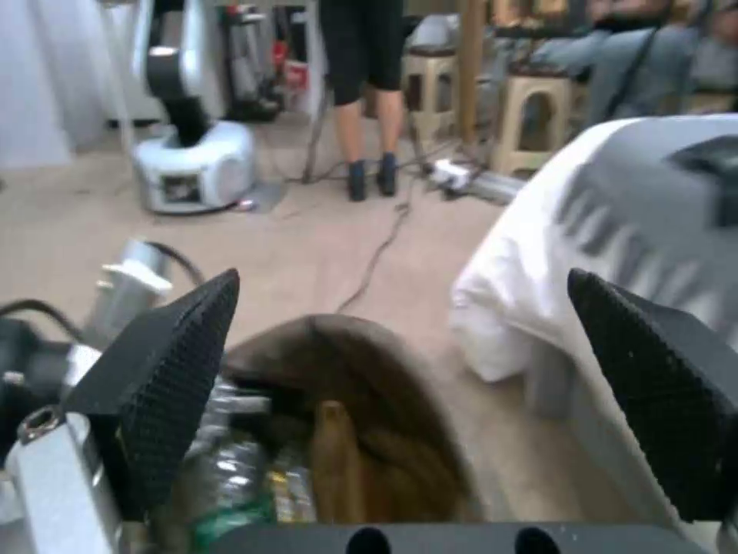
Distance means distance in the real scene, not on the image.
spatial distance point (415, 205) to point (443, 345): 0.80 m
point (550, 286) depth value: 0.76 m
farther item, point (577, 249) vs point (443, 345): point (443, 345)
